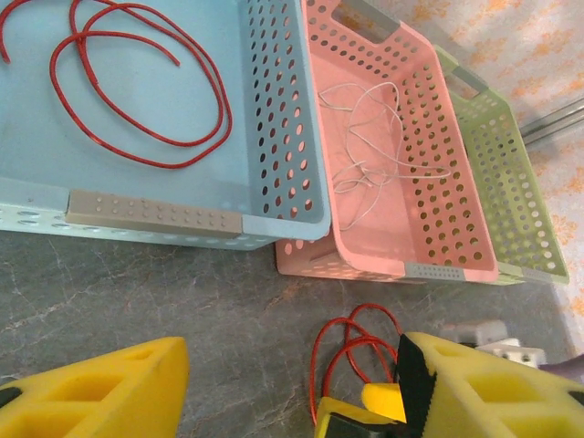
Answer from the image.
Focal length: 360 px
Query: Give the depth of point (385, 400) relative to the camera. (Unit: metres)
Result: 0.269 metres
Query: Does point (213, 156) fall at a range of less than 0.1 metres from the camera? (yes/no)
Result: No
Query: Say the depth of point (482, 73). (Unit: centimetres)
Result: 57.1 centimetres
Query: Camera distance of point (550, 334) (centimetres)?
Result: 56.5 centimetres
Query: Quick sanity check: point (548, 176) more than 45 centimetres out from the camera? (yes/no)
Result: Yes
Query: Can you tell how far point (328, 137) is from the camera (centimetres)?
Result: 38.5 centimetres
